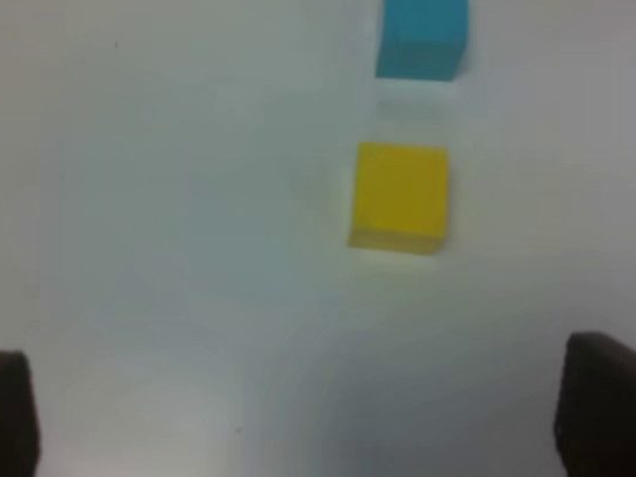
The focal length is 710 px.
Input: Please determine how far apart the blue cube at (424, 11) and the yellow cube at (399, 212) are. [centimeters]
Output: around 10.0 cm
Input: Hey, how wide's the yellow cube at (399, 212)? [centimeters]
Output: around 3.8 cm
